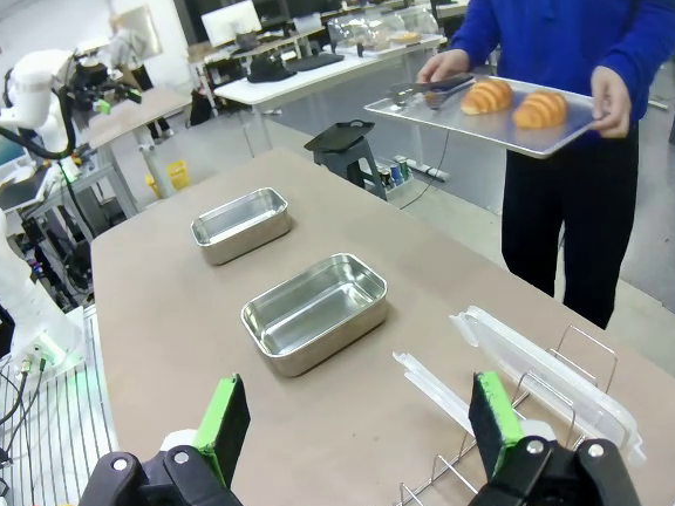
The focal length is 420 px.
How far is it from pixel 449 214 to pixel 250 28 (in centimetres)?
337.5

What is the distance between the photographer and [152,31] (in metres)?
4.698

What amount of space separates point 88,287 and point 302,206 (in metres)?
1.943

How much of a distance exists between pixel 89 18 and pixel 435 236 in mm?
5655

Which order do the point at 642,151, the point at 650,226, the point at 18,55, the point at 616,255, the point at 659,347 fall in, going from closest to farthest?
1. the point at 616,255
2. the point at 659,347
3. the point at 650,226
4. the point at 642,151
5. the point at 18,55

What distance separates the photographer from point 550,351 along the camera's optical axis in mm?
466

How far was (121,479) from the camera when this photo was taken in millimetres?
80

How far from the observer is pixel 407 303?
59.0 cm

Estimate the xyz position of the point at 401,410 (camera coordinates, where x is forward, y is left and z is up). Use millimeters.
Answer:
(458, -73, -179)

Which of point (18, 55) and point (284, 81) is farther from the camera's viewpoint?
point (18, 55)

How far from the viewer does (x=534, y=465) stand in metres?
0.084

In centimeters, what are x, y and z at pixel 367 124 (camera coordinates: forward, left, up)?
(244.0, -17.8, 75.9)

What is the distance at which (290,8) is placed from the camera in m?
4.867

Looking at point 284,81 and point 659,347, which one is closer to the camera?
point 659,347

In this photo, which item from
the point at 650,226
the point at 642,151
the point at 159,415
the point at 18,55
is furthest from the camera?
the point at 18,55

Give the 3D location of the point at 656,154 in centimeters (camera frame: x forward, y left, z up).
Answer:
(227.1, -218.1, 67.4)

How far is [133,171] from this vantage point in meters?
3.500

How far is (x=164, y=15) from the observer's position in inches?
184.49

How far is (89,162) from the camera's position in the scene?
204.7 centimetres

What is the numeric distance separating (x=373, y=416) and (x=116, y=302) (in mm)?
564

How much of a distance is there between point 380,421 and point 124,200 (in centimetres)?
207.3

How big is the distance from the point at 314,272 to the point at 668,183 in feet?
8.251

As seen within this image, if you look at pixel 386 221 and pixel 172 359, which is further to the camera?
pixel 386 221
